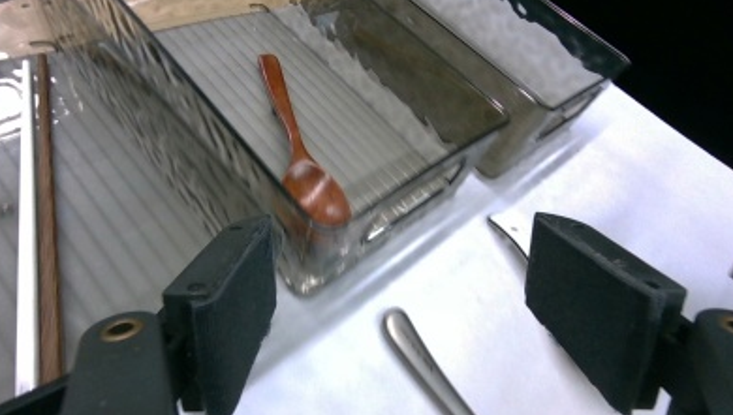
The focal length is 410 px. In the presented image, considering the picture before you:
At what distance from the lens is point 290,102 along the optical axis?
31.7 centimetres

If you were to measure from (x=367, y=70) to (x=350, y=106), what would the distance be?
0.119 feet

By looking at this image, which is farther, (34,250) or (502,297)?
(502,297)

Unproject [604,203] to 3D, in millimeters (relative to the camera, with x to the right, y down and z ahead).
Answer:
(206, -3, 349)

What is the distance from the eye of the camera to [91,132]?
0.835ft

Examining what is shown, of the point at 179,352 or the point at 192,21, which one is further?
the point at 192,21

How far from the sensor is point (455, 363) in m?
0.232

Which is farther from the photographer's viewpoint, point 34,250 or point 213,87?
point 213,87

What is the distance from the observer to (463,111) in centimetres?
27.7

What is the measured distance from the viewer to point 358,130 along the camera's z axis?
1.044ft

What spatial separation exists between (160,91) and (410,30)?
16.9 cm

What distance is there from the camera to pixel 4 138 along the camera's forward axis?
0.778 feet

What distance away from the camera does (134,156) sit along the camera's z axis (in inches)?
9.97

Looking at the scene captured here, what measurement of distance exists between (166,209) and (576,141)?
0.359 meters

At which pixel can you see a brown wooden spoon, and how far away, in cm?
(307, 175), 25.6 cm

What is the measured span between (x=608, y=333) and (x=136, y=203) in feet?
0.791

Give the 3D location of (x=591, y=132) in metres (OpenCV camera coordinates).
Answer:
(0.227, -0.076, 0.408)

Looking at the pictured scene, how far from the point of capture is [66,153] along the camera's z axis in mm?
242
